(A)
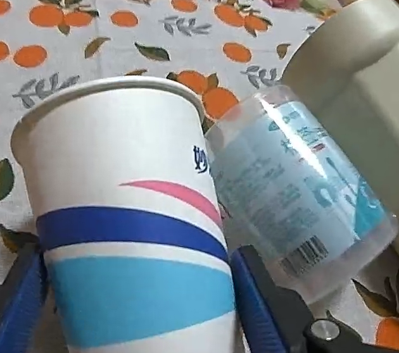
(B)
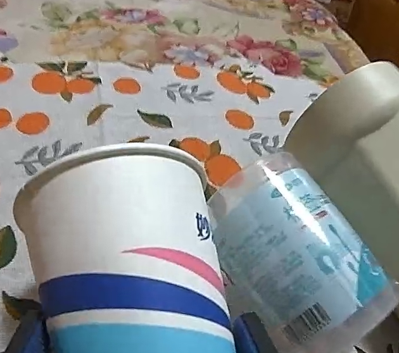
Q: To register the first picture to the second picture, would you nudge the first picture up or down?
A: Down.
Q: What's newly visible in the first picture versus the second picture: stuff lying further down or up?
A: Down.
